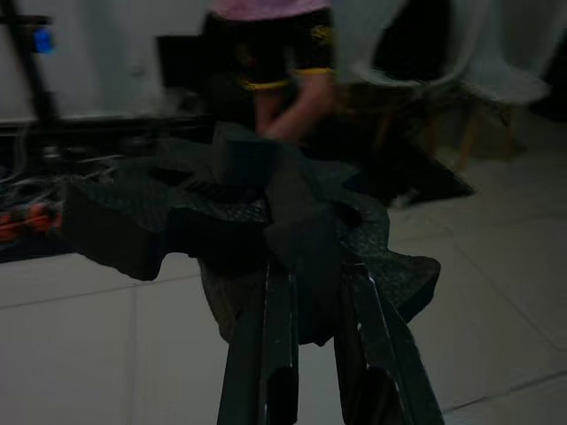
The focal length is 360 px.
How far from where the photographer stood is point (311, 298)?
0.292 feet

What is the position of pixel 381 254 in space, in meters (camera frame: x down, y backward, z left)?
(0.013, -0.113, -0.029)

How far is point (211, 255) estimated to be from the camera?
106 millimetres

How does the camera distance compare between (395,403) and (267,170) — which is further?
(267,170)

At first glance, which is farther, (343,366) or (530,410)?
(530,410)

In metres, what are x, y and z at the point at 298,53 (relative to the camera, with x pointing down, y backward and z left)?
(-0.460, -1.054, -0.030)

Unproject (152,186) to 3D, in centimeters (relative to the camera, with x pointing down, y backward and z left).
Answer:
(-0.8, -10.8, 4.0)

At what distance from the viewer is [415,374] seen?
0.067 m

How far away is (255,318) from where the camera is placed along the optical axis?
0.078m

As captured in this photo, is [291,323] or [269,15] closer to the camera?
[291,323]

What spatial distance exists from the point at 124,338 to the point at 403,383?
102.3 cm

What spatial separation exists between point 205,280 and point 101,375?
934 mm

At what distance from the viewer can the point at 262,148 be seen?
11.1 centimetres

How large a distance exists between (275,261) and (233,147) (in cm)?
4.0

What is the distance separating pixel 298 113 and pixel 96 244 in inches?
40.09

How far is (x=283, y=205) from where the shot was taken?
9.9 centimetres

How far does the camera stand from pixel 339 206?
132 millimetres

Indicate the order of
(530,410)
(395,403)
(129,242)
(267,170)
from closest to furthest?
(395,403)
(129,242)
(267,170)
(530,410)

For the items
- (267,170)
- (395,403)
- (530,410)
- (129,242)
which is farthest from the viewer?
(530,410)

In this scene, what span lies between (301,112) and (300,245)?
1.016 m

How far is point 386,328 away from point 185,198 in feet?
0.211

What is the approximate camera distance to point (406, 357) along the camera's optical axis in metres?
0.070

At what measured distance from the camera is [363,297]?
0.264 ft
